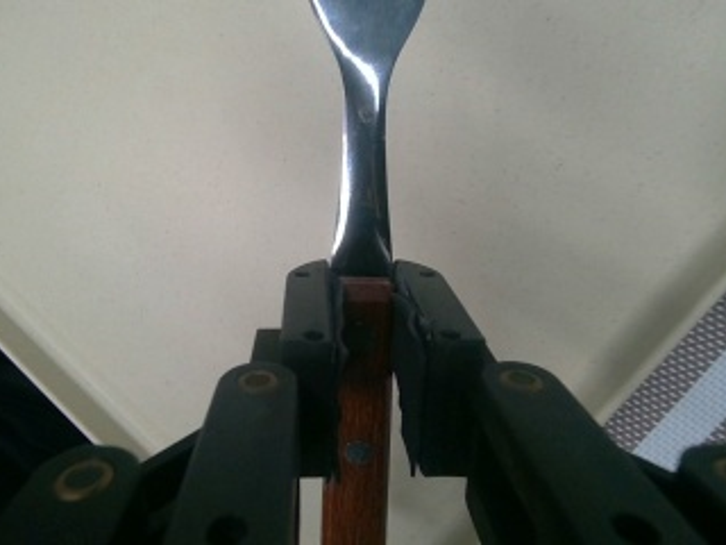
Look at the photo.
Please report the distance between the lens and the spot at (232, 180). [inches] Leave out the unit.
7.0
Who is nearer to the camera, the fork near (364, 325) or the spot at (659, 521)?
spot at (659, 521)
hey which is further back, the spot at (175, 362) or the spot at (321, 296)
spot at (175, 362)
